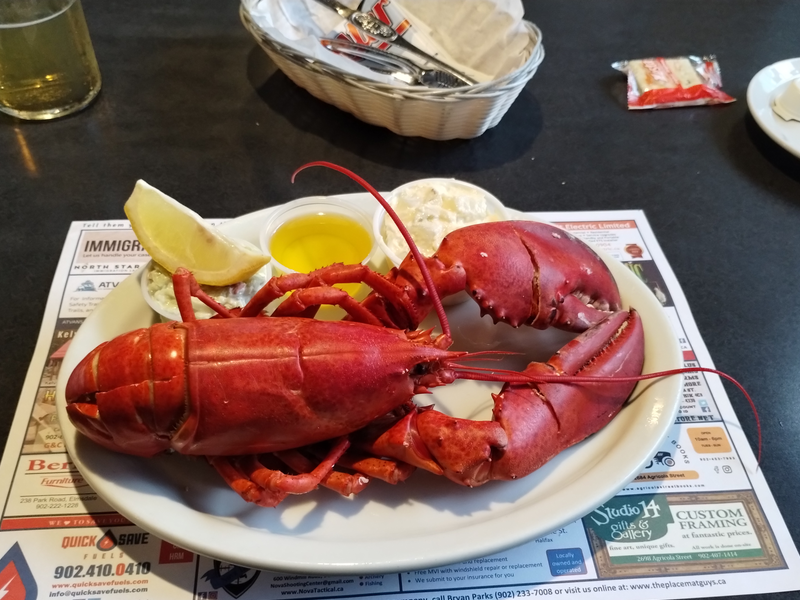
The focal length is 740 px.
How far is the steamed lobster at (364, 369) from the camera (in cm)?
35.7
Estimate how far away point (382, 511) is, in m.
0.358
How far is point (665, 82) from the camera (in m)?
0.572
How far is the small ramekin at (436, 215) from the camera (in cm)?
40.4
